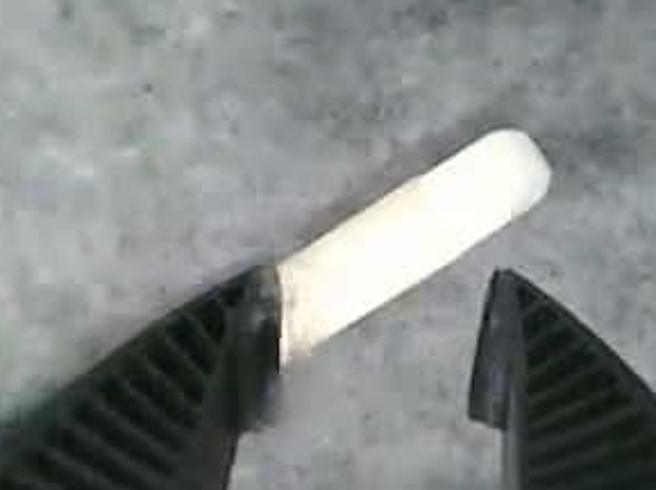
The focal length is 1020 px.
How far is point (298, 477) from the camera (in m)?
0.16
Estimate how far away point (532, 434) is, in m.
0.10
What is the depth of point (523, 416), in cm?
10.5
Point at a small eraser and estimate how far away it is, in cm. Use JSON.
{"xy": [450, 207], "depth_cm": 14.0}
